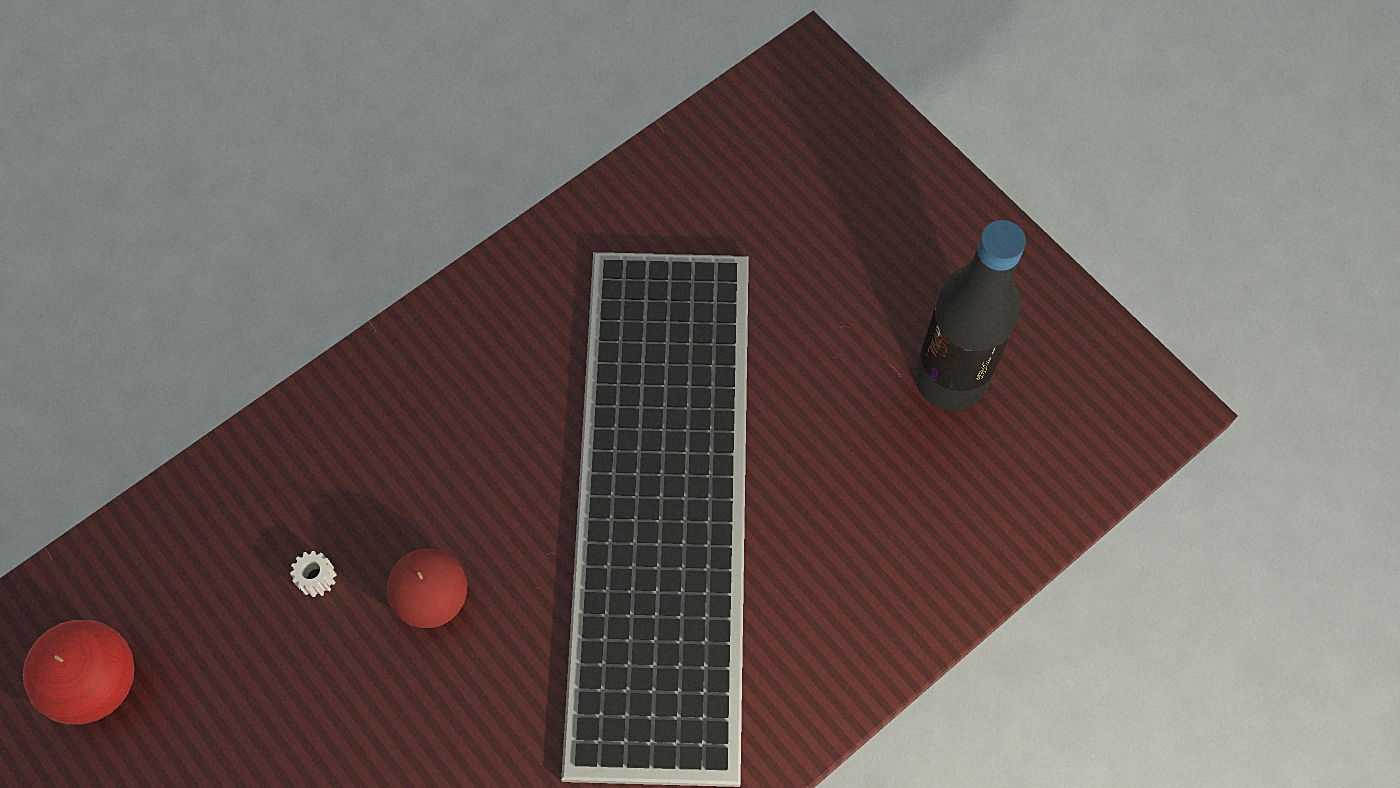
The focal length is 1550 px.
how far apart the gear located at 307,567 and the keyboard located at 660,525
Use a full sentence. Answer: The distance of the gear located at 307,567 from the keyboard located at 660,525 is about 10.7 inches.
The gear located at 307,567 — depth? Use a full sentence. Answer: The distance between the camera and the gear located at 307,567 comes out to 46.8 inches.
Need the camera-distance difference: pixel 1038,205 minus pixel 878,705. Use a full sentence. Answer: How much farther pixel 1038,205 is than pixel 878,705 from the camera: 34.0 inches.
Estimate how far from the lens the bottle located at 972,322 is. Use a full sentence. Answer: The range from the camera to the bottle located at 972,322 is 44.0 inches.
Is pixel 630,279 more in the foreground than pixel 84,665? (Y/N) Answer: N
What depth would a depth sensor at the camera report for the keyboard located at 660,525? Use a full sentence. Answer: The depth of the keyboard located at 660,525 is 47.2 inches.
Give me the range from the camera to pixel 1164,441. Use a full sentence. Answer: The depth of pixel 1164,441 is 49.0 inches.
Tell me the distance from the viewpoint to pixel 1015,415. Use a full sentence. Answer: In camera coordinates, pixel 1015,415 has a depth of 49.3 inches.
